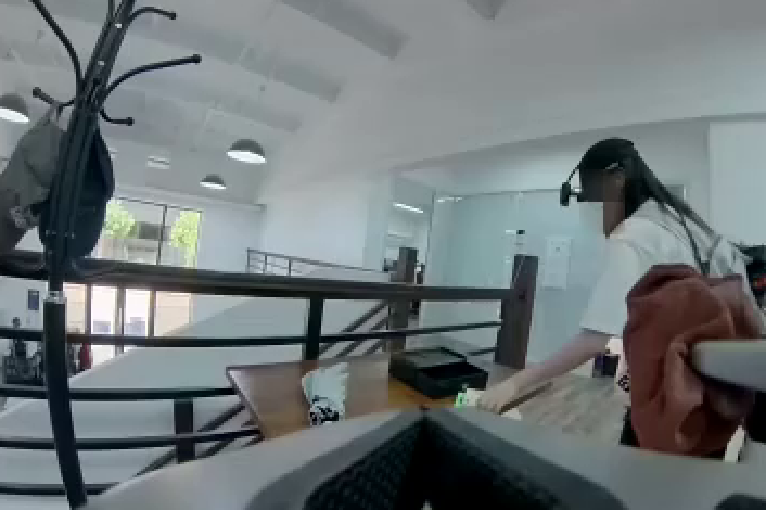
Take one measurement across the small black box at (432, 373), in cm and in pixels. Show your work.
Actual size ~ 33.4 cm
Edges: (391, 373), (487, 373)
Apparent size = 487 - 391 = 96 px
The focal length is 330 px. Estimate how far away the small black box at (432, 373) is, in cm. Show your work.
Depth = focal length * actual size / apparent size = 330 * 33.4 / 96 = 114.8 cm
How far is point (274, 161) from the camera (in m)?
6.345
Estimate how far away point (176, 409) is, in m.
1.967
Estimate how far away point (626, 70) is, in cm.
193.8
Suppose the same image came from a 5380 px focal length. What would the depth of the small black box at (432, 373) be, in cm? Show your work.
Depth = focal length * actual size / apparent size = 5380 * 33.4 / 96 = 1871.8 cm
